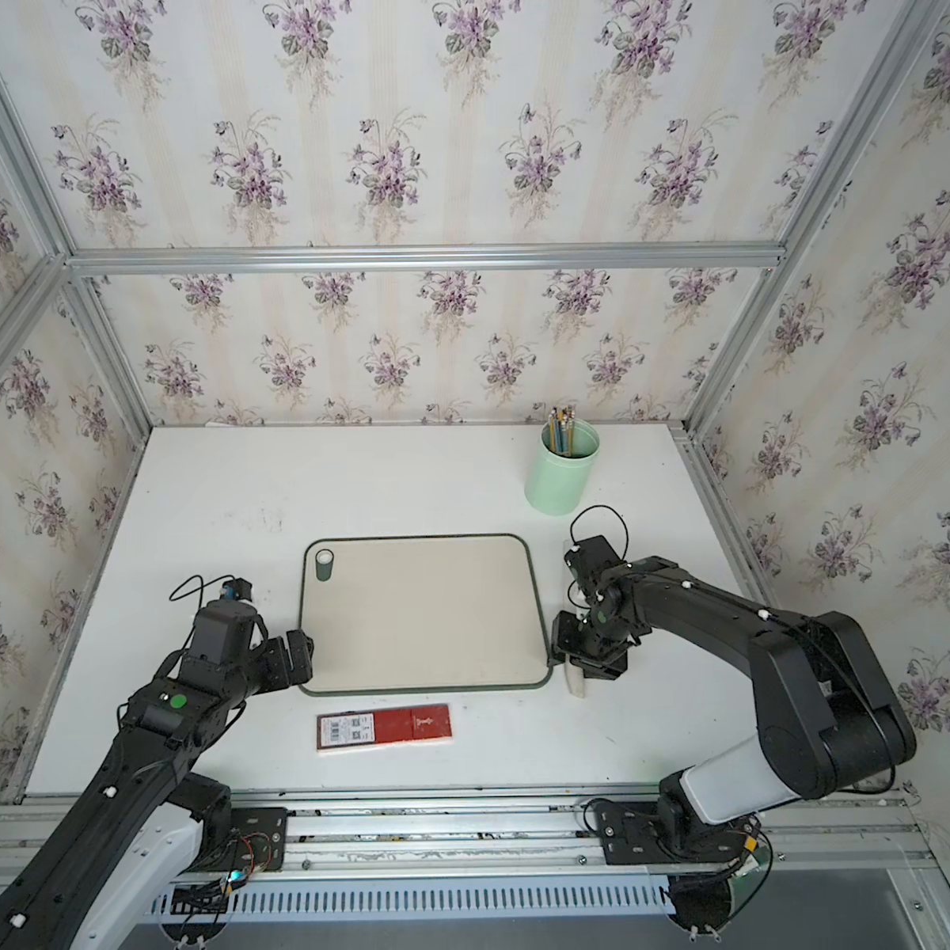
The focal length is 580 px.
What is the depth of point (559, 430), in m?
1.00
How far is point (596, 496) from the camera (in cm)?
111.7
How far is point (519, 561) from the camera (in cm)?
101.2
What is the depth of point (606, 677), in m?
0.82
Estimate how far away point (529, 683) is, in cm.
87.2
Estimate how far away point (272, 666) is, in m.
0.73
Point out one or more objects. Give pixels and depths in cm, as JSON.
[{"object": "beige green-rimmed cutting board", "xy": [413, 613], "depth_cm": 94.5}, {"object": "mint green pencil cup", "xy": [558, 478], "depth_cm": 102.8}, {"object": "coloured pencils bundle", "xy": [560, 422], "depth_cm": 99.4}, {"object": "red rectangular box", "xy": [403, 724], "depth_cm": 82.6}]
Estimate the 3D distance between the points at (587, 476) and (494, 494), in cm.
17.4
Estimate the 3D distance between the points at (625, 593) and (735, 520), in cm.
62.5
